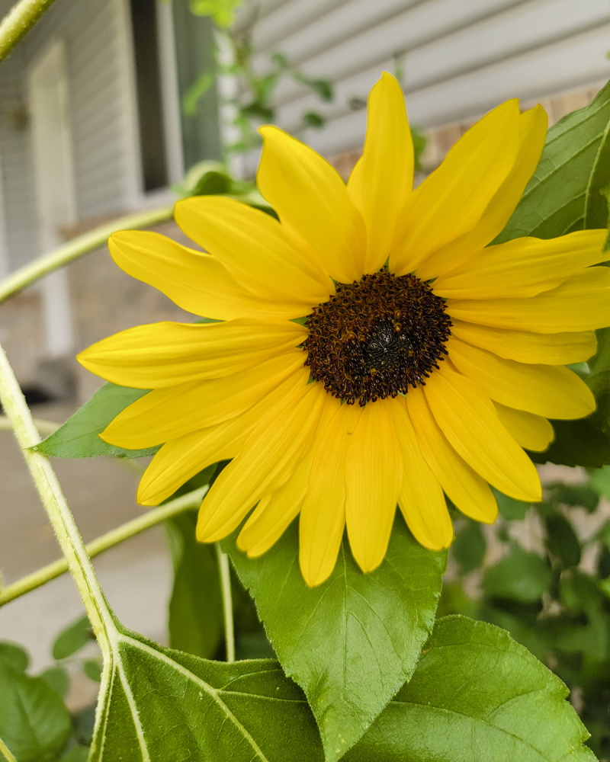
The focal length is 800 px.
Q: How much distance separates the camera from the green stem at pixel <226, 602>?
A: 20.3 cm
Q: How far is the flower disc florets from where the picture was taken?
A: 19.0 cm
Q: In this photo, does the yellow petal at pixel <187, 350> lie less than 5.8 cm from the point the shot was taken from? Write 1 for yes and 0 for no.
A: 0
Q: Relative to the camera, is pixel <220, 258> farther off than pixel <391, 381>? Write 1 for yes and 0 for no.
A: 0
